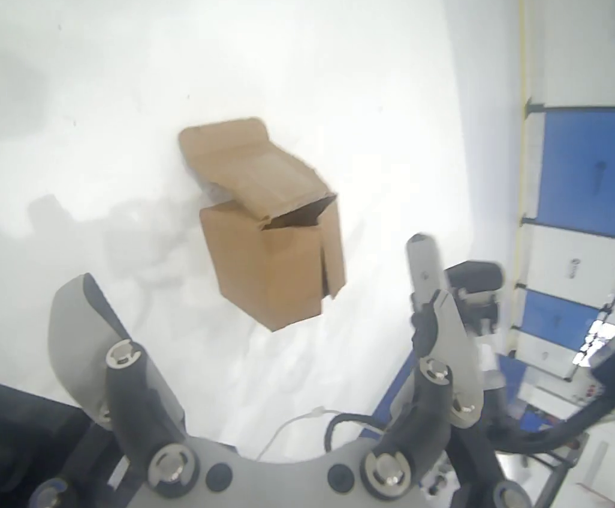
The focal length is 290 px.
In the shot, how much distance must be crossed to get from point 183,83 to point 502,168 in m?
3.29

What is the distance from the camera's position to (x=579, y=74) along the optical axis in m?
2.34

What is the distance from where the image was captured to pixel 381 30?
31.9cm

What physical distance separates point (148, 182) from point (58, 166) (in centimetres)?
5.3

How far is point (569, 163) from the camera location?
9.361ft

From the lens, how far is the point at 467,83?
1971mm

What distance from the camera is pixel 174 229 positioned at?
21.6 cm

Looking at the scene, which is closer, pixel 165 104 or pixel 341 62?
pixel 165 104

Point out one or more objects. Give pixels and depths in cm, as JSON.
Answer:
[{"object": "carton", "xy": [271, 262], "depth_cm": 17.9}]

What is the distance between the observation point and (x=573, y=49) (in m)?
2.26

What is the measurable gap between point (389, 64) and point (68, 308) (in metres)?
0.39

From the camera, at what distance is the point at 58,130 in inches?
6.09

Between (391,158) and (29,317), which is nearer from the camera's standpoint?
(29,317)

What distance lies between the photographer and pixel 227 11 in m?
0.21

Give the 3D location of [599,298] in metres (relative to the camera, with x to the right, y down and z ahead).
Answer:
(3.586, 0.537, 3.519)

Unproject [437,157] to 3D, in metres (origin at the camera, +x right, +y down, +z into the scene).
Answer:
(0.202, -0.149, 0.474)

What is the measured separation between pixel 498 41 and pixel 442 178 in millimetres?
2406
